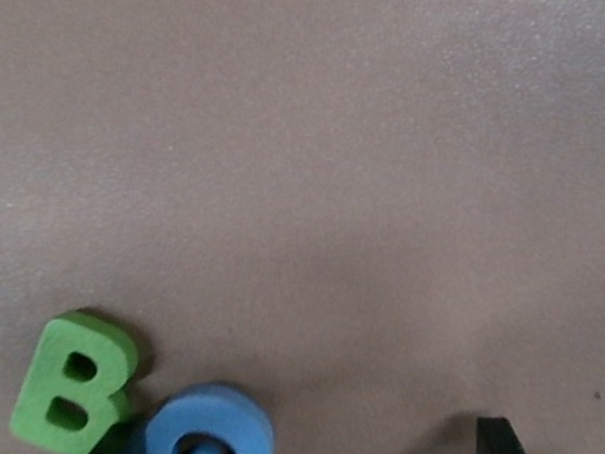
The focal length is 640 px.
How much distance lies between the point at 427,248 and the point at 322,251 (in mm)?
25

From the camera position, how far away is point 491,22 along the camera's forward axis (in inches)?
5.68

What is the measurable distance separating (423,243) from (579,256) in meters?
0.038

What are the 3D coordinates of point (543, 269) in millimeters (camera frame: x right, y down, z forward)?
(58, 10, 148)

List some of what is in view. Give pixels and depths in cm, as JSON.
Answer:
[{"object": "blue letter", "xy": [212, 453], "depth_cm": 15.3}]

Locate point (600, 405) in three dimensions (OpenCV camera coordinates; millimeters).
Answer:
(73, 44, 150)

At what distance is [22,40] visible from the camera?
0.155 m

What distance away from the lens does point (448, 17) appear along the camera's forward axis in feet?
0.476

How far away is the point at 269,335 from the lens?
0.511 feet

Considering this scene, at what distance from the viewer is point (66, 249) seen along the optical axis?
0.159 metres

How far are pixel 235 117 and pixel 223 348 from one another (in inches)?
2.20

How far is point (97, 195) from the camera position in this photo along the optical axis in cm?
15.7

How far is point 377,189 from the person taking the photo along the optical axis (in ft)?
0.493

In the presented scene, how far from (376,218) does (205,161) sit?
0.141ft

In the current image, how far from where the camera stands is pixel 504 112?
14.6 centimetres
